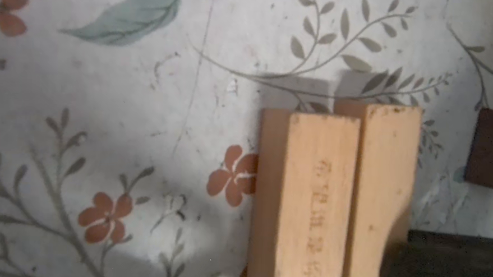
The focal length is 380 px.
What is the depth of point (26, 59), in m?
0.081
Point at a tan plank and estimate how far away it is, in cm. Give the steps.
Location: (306, 143)
Opposite edges: (248, 251), (342, 261)
Size in pixels = √((342 − 248)² + (261 − 251)²) = 95 px
Physical size ≈ 2.7 cm
Depth = focal length × physical size / size in pixels = 380 × 2.7 / 95 = 10.8 cm
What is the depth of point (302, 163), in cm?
10.0
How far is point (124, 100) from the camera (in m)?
0.092
